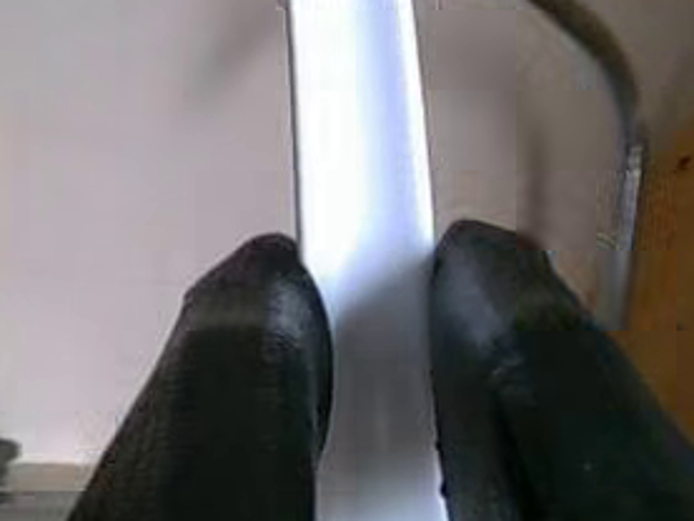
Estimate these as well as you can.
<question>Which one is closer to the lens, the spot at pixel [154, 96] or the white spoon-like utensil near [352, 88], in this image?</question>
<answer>The white spoon-like utensil near [352, 88] is in front.</answer>
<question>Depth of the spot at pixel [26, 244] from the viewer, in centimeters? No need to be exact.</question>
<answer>57 cm from the camera.</answer>
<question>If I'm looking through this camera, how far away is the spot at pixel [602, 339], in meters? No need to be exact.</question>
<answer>Depth: 0.08 m.</answer>
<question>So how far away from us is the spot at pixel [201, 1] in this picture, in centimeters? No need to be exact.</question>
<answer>That's 59 cm.</answer>
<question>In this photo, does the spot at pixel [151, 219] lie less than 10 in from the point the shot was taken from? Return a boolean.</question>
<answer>false</answer>
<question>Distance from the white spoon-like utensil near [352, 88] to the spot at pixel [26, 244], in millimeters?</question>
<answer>Just about 500 mm.</answer>
